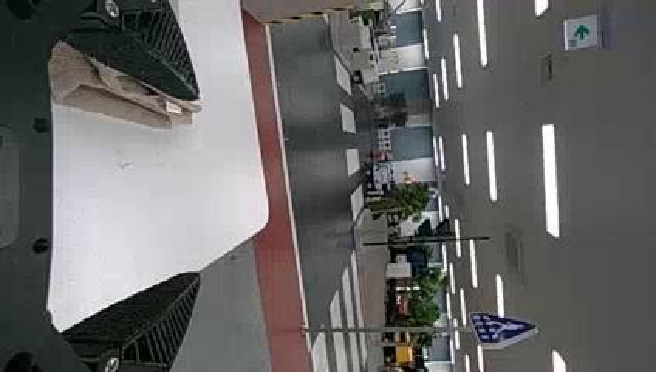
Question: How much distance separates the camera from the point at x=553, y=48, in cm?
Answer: approx. 343.3 centimetres

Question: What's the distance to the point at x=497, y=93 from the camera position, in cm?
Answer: approx. 548.3 centimetres

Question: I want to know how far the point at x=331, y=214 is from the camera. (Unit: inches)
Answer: approx. 199.4 inches

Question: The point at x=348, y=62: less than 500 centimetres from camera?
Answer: no

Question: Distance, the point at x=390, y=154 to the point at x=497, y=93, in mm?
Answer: approx. 6264 millimetres

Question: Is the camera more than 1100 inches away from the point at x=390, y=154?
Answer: no

